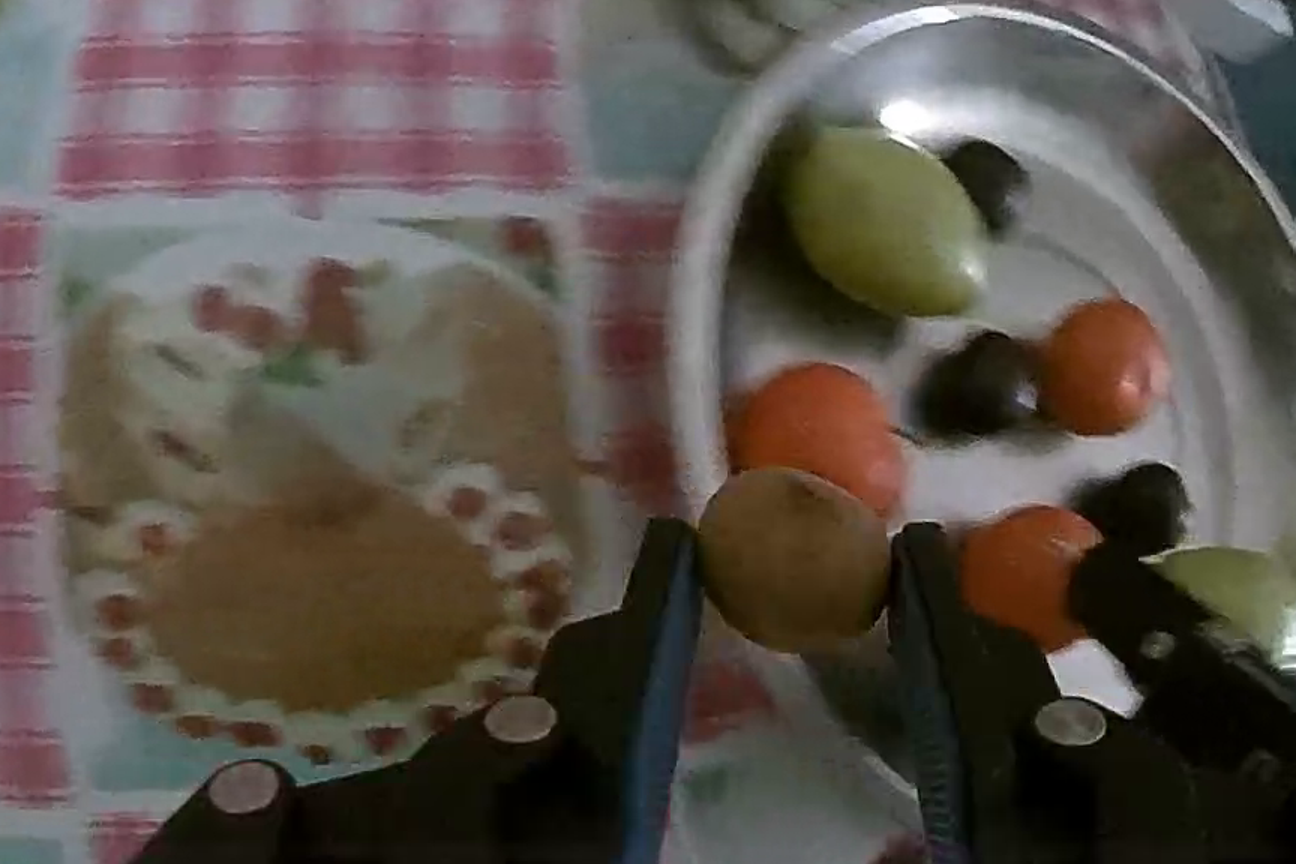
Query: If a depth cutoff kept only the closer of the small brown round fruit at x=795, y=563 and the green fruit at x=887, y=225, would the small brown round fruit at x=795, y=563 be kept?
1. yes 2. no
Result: 1
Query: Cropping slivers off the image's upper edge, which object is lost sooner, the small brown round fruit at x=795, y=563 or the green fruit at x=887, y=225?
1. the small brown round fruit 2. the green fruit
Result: 2
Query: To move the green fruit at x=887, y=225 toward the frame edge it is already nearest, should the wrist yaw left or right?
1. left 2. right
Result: 1
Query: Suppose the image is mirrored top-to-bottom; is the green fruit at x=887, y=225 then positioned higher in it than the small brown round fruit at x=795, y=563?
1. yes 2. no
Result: 2
